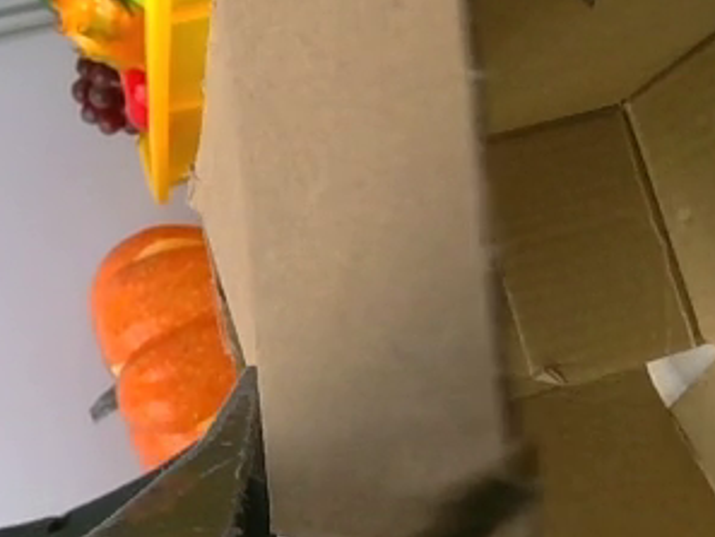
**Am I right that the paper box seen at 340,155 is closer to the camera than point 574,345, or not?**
Yes

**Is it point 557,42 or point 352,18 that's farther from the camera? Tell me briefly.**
The farther one is point 557,42.

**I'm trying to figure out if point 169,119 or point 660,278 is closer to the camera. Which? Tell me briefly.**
I'd say point 660,278.

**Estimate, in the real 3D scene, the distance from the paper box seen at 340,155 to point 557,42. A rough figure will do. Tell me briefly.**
Estimated: 4 inches.

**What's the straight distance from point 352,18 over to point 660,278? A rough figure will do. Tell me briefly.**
I'd say 6 inches.

